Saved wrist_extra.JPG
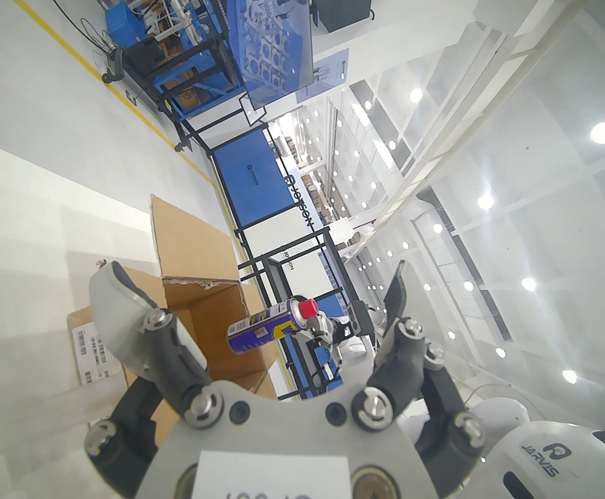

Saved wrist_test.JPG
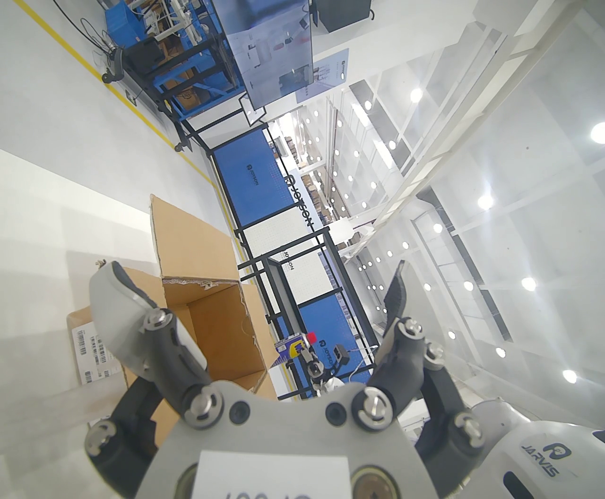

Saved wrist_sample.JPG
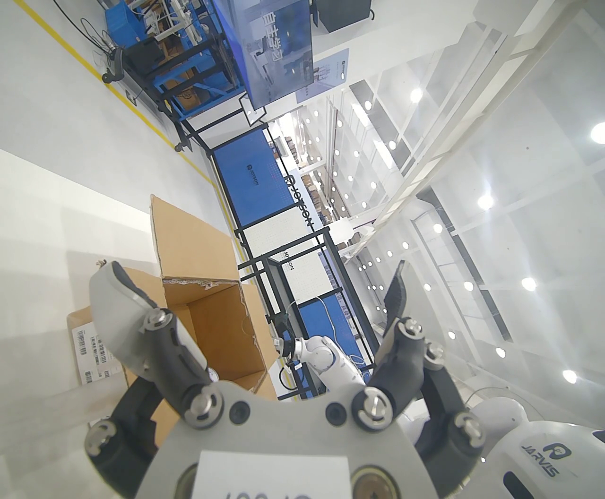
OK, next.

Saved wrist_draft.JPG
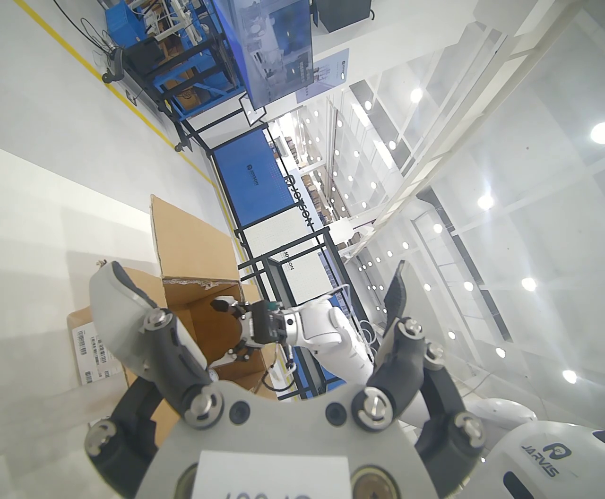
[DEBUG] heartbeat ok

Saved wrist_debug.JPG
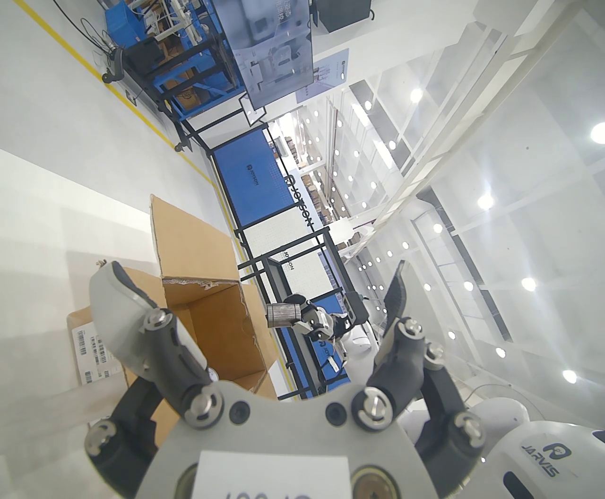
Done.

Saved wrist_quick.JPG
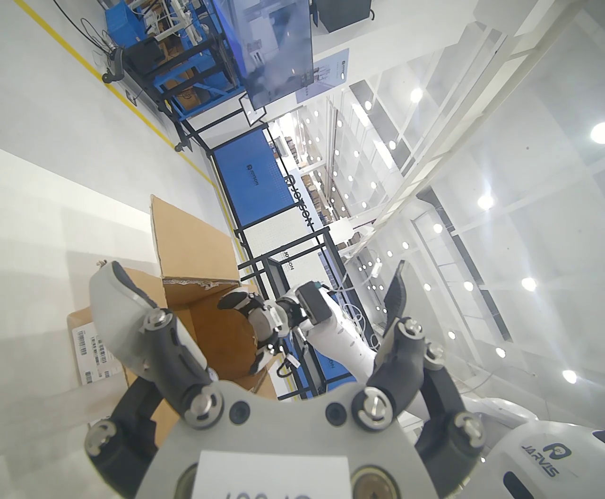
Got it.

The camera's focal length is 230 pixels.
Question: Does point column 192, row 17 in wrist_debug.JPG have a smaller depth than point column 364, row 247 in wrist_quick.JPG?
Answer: Yes.

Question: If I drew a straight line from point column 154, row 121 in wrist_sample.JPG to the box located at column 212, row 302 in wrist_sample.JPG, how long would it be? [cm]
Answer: About 260 cm.

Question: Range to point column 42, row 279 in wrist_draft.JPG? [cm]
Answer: About 28 cm.

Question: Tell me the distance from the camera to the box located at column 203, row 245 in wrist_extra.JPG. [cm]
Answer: About 44 cm.

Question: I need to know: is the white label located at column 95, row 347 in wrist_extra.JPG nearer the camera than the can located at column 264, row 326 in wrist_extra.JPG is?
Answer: Yes.

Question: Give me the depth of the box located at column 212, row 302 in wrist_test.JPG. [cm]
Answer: About 59 cm.

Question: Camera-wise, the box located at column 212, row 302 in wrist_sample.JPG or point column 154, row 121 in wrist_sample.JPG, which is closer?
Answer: The box located at column 212, row 302 in wrist_sample.JPG.

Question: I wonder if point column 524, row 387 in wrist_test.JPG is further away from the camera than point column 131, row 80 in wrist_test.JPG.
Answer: Yes.

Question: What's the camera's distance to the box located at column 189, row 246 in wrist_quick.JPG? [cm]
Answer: About 39 cm.

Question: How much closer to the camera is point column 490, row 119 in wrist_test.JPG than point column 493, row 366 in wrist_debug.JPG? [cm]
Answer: 77 cm.

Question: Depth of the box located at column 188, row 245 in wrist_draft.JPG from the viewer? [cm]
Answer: About 38 cm.

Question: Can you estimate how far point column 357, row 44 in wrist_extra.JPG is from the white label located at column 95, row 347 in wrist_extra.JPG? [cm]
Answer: About 421 cm.

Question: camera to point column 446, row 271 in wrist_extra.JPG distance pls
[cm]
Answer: About 529 cm.

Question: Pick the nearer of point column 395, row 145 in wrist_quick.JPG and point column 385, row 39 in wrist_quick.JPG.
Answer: Point column 385, row 39 in wrist_quick.JPG.

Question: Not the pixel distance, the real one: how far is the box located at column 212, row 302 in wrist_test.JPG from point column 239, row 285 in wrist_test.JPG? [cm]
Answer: About 8 cm.

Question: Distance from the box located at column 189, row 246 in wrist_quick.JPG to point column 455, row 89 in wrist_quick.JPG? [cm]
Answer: About 564 cm.

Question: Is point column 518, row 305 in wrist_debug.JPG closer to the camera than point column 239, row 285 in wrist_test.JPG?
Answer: No.

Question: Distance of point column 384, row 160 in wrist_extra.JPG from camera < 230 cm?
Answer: No.

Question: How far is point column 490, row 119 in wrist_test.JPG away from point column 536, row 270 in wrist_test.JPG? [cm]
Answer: About 299 cm.

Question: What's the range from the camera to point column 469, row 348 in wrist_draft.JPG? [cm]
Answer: About 520 cm.

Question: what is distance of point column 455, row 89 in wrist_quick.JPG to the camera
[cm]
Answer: About 389 cm.

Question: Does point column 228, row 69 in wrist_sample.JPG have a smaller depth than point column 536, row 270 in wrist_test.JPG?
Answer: Yes.

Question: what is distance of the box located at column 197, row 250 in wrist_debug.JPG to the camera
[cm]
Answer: About 41 cm.

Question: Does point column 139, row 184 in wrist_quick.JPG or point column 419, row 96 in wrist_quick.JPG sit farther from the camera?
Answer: Point column 419, row 96 in wrist_quick.JPG.

